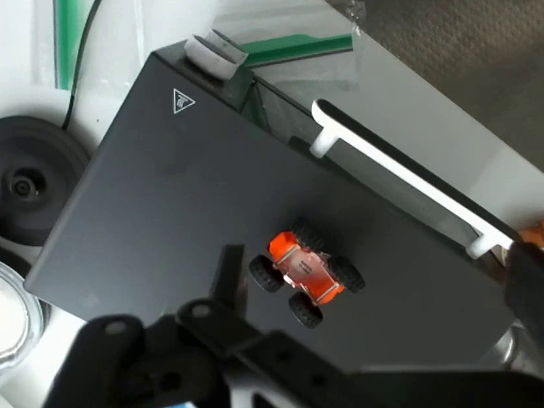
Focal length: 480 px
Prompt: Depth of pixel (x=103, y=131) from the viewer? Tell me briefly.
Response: About 53.0 centimetres.

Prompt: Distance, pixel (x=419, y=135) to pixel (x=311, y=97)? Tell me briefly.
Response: roughly 13.2 centimetres

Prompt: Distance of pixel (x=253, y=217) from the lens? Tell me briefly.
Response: Roughly 35.3 centimetres.

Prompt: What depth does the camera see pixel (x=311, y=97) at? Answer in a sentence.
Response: It's 52.6 centimetres away.

